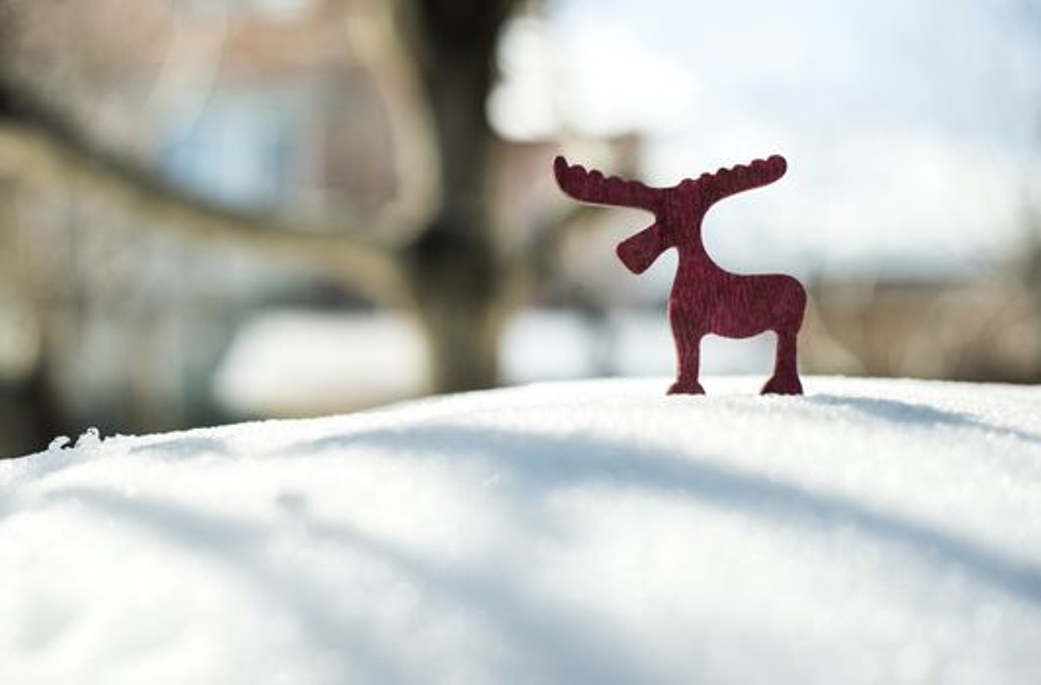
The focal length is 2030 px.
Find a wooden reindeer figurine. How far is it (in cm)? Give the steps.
Pixel: (697, 269)
Edge pixels: (562, 157), (801, 392)
Size in the image = √((801 − 562)² + (392 − 157)²) = 335 px
True size ≈ 8.5 cm
Depth = focal length × true size ÷ size in the image = 2030 × 8.5 ÷ 335 = 51.5 cm
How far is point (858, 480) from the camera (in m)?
0.410
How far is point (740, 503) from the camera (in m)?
0.399
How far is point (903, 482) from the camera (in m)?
0.410
